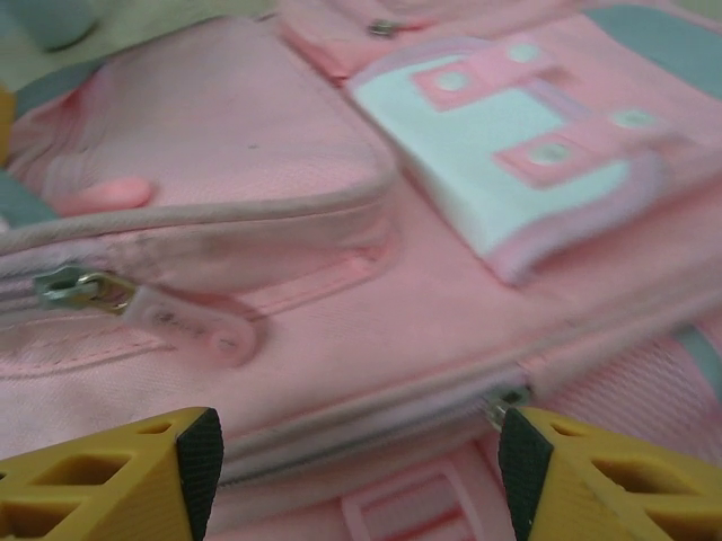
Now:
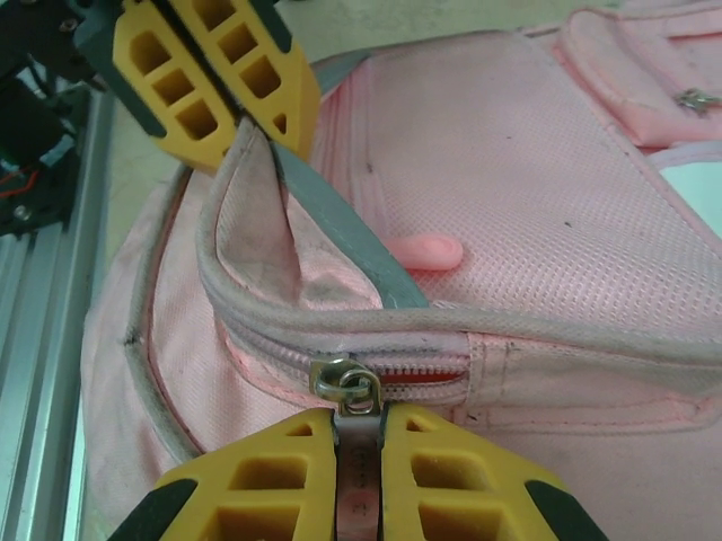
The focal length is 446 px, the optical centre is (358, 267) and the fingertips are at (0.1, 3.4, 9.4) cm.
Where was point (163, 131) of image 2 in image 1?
out of view
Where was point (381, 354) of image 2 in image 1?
[15, 279]
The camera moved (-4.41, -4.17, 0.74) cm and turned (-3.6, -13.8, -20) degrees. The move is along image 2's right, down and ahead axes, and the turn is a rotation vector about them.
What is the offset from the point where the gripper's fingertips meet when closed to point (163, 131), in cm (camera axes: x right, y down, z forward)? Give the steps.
Match in image 1: out of view, so can't triangulate
Depth: about 13.8 cm
Right of the camera = (x - centre x) * depth / focal length = (163 - 358) * 13.8 / 446 = -6.0 cm
Down from the camera = (y - centre y) * depth / focal length = (131 - 267) * 13.8 / 446 = -4.2 cm
From the fingertips = (right, down, depth) - fingertips = (-6.0, -4.2, 13.8) - (0.1, 3.4, 9.4) = (-6.1, -7.6, 4.4) cm
If I closed now, would that point be between the fingertips? no
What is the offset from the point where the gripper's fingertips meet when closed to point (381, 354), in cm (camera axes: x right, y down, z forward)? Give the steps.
Match in image 1: (15, 279)
Lens distortion: small
Without the rotation = (15, 279) rotated by (3.6, 13.8, 20) degrees = (176, 165)
Parallax in x = 176 - 381 = -205 px
Pixels from centre = 176 - 358 = -182 px
Depth = (focal length * move right - pixels from centre * move ahead) / parallax = (446 * (-4.41) - (-182) * 0.74) / (-205) = (-1966.86 - (-134.68)) / (-205) = -1832.18 / (-205) = 8.9 cm
Right of the camera = (x - centre x) * depth / focal length = (381 - 358) * 8.9 / 446 = 0.5 cm
Down from the camera = (y - centre y) * depth / focal length = (354 - 267) * 8.9 / 446 = 1.7 cm
From the fingertips = (right, down, depth) - fingertips = (0.5, 1.7, 8.9) - (0.1, 3.4, 9.4) = (0.4, -1.7, -0.5) cm
If I closed now, would that point be between the fingertips? maybe
